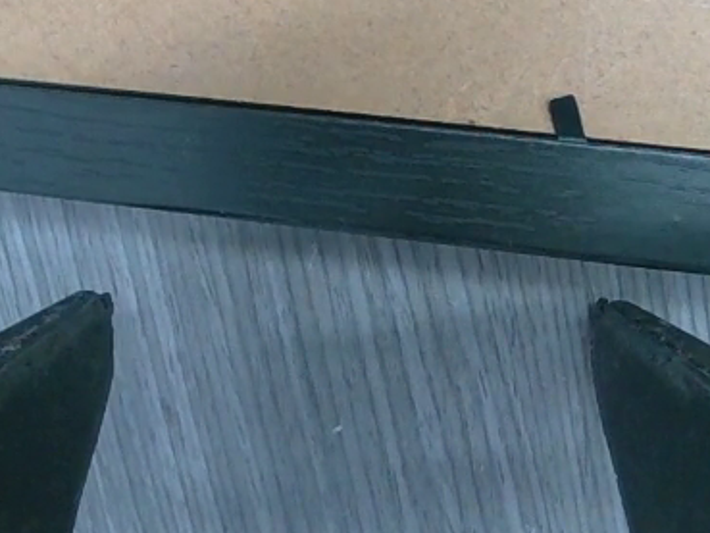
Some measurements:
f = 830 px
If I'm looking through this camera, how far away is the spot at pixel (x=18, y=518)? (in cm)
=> 11
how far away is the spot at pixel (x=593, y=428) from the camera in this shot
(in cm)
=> 16
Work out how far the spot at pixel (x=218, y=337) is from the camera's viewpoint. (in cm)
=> 17
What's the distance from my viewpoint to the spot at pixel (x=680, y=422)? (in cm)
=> 11
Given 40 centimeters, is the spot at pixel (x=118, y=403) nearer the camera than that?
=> Yes.
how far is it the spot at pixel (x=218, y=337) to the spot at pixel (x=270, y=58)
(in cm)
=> 6
